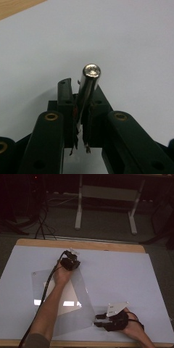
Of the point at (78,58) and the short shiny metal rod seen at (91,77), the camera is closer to the short shiny metal rod seen at (91,77).
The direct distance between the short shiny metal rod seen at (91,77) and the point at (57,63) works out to 75mm.
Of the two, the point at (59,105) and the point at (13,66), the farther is the point at (13,66).
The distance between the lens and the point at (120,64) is 144mm.
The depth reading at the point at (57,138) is 58mm.
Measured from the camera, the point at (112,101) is 125mm away.
